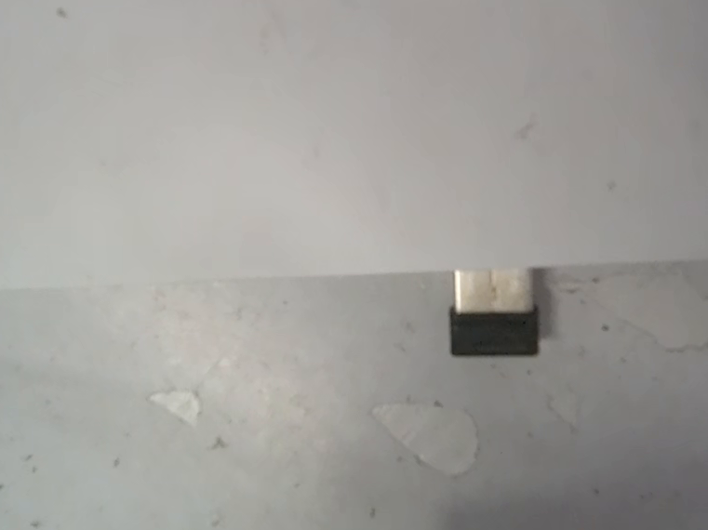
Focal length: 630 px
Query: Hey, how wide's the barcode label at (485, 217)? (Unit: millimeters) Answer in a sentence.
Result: I can't see the barcode label here.
